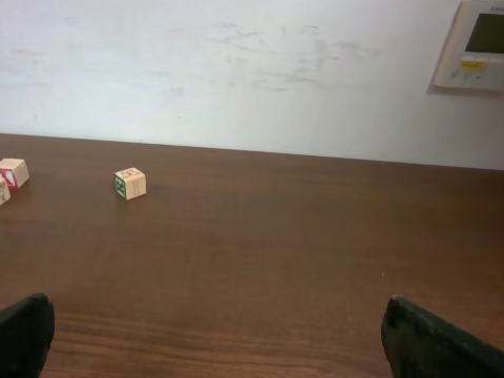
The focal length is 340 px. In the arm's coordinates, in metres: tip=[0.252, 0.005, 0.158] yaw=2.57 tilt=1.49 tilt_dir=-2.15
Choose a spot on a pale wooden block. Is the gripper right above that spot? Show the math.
Pale wooden block: pixel (129, 177)
Where the gripper would land: below the image
Error right in the image ≈ -0.111 m
Error up in the image ≈ 0.335 m
Image right, in the arm's axes = (cos(yaw), sin(yaw)) = (cos(2.57), sin(2.57)) = (-0.841, 0.541)
Image up, in the arm's axes = (-sin(yaw), cos(yaw)) = (-0.541, -0.841)
Move = error right * image right + error up * image up = -0.111 * (-0.841, 0.541) + 0.335 * (-0.541, -0.841) = (-0.088, -0.342) m
Target = tip + move = (0.252, 0.005) + (-0.088, -0.342) = (0.164, -0.337) m
Length of the move = sqrt((-0.088)^2 + (-0.342)^2) = 0.353 m
Lined up (within 0.02 m)? 0.353 >= 0.02, so no
